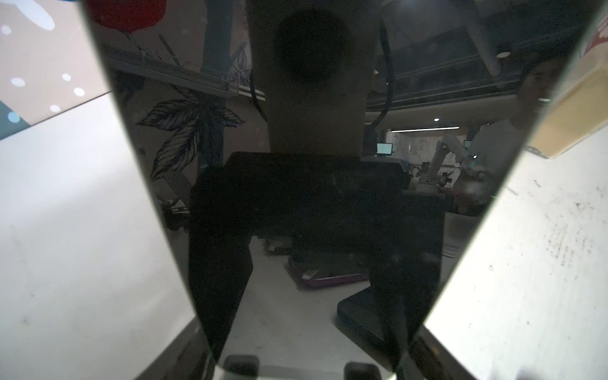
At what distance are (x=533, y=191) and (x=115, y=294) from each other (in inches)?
14.01

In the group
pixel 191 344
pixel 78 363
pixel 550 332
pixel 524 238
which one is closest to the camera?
pixel 191 344

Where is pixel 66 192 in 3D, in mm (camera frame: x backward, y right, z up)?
(-176, -196, -5)

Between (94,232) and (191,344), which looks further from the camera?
(94,232)

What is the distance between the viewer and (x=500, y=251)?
0.562 feet

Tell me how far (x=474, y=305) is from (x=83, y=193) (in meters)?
0.313

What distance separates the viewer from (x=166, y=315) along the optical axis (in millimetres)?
138

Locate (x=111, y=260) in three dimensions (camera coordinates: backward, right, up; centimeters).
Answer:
(-15.2, -13.7, -5.0)

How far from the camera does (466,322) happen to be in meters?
0.145

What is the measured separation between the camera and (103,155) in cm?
19.7

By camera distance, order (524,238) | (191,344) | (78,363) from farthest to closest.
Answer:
(524,238)
(78,363)
(191,344)

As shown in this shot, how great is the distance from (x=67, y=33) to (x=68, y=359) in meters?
0.281

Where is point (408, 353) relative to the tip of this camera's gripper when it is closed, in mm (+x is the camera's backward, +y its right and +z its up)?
(37, 29, 8)

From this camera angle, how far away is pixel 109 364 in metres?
0.124

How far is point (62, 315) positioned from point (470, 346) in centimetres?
26.2

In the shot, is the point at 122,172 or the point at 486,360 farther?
the point at 122,172

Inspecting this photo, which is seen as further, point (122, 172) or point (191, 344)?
point (122, 172)

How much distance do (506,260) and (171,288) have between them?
0.252 m

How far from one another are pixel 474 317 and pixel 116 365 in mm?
229

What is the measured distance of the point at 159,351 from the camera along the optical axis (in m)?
0.129

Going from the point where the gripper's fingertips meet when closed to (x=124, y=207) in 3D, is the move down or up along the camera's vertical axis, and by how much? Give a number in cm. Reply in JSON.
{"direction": "up", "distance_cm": 3.4}

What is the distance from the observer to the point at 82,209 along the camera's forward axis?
170mm

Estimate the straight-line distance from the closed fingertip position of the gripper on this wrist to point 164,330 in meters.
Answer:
0.101

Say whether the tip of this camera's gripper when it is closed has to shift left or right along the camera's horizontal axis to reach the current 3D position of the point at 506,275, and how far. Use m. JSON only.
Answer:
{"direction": "right", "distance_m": 0.155}

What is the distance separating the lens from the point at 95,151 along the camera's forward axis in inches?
7.81

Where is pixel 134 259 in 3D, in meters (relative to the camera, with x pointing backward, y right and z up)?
(-0.154, -0.121, -0.050)

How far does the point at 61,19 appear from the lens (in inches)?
8.36
